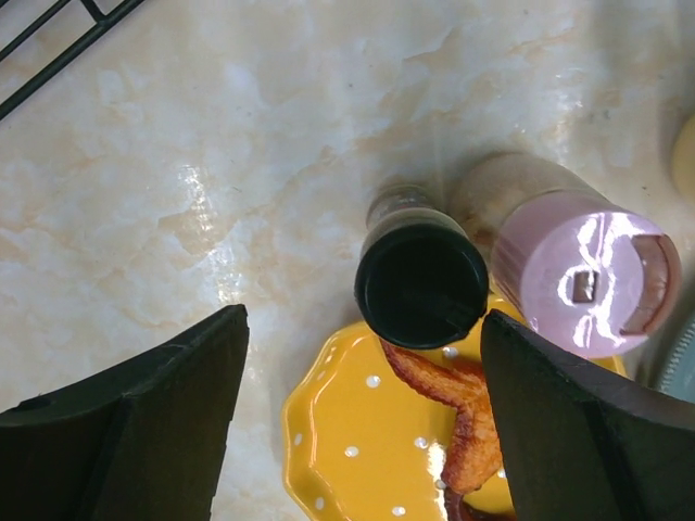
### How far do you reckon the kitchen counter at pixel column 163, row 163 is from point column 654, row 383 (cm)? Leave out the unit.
28.5

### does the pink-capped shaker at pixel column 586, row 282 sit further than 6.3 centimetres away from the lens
Yes.

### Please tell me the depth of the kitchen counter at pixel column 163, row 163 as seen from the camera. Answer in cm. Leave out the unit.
24.2

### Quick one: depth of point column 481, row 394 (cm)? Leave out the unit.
23.7

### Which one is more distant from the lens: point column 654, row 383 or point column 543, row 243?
point column 654, row 383

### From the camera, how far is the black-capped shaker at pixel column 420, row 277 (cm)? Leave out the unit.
14.0

